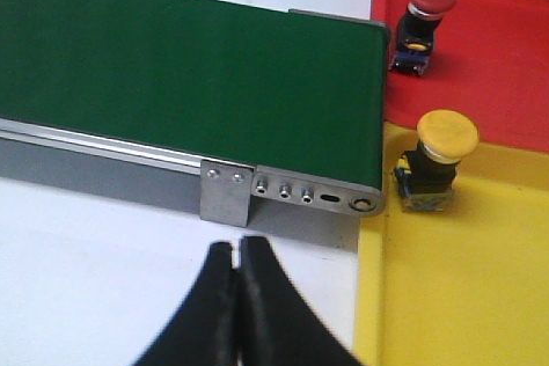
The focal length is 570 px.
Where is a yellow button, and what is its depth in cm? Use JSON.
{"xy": [446, 138], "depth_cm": 35.9}
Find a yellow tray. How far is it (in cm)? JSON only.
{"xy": [493, 316], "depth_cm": 36.4}
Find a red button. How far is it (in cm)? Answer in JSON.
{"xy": [430, 2], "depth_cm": 44.4}
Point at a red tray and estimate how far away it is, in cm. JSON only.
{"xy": [528, 72], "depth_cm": 50.8}
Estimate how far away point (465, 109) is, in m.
0.475
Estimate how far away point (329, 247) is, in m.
0.391
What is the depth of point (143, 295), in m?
0.363
